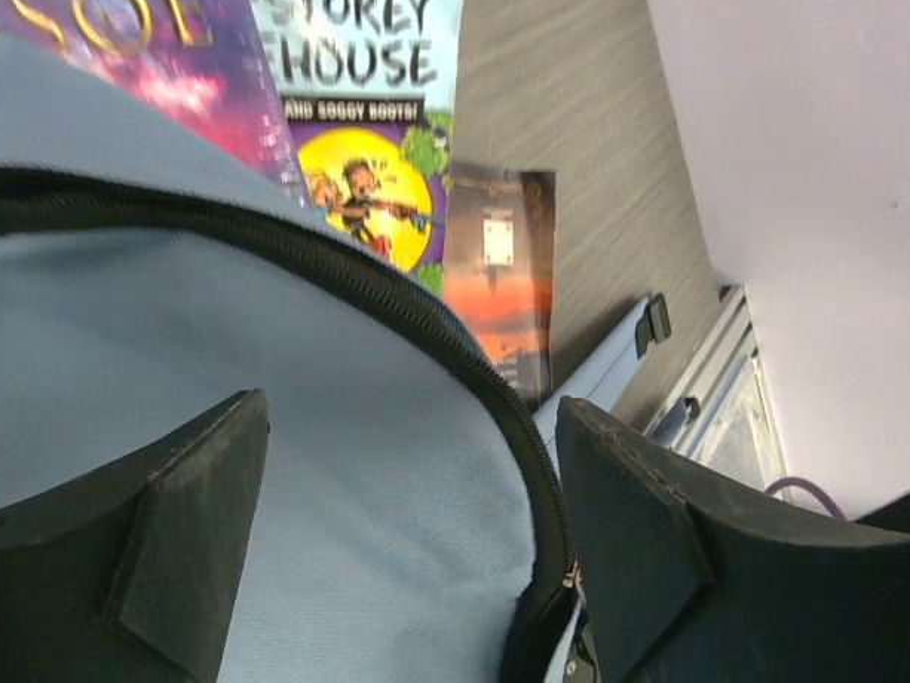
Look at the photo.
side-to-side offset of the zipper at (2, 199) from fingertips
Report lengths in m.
0.092 to the left

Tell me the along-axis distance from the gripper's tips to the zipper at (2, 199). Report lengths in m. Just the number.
0.034

